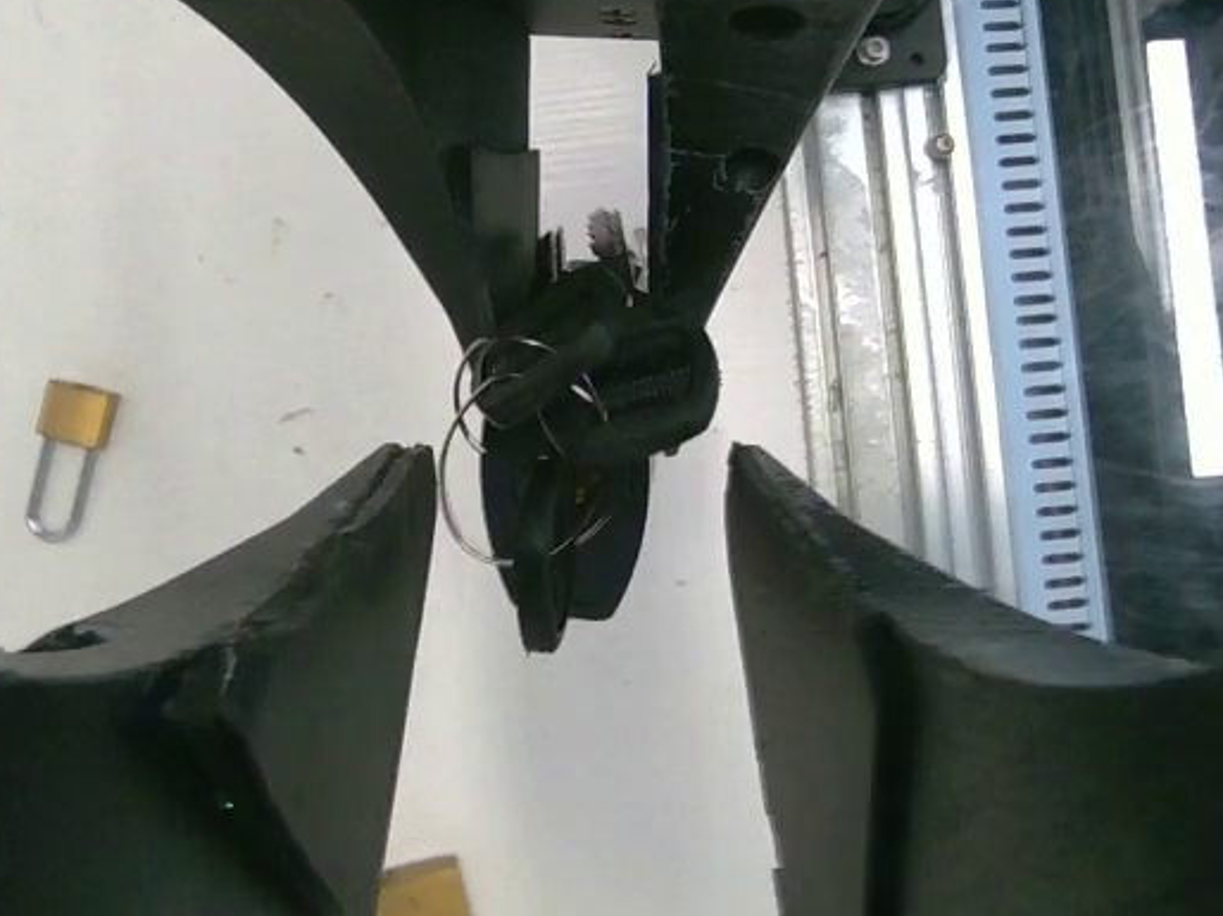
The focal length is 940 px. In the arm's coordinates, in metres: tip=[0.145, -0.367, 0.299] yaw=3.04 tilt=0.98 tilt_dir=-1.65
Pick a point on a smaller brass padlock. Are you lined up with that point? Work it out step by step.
Smaller brass padlock: at (77, 415)
Going straight down, the gripper lands at: (577, 467)
Error right in the picture ≈ -0.239 m
Error up in the picture ≈ 0.017 m
Picture right, in the arm's axes = (cos(yaw), sin(yaw)) = (cos(3.04), sin(3.04)) = (-0.995, 0.101)
Picture up, in the arm's axes = (-sin(yaw), cos(yaw)) = (-0.101, -0.995)
Move = error right × picture right + error up × picture up = -0.239 × (-0.995, 0.101) + 0.017 × (-0.101, -0.995) = (0.236, -0.041) m
Target = tip + move = (0.145, -0.367) + (0.236, -0.041) = (0.381, -0.408) m
Length of the move = √(0.236² + (-0.041)²) = 0.240 m
Lined up (within 0.02 m)? 0.240 ≥ 0.02, so no
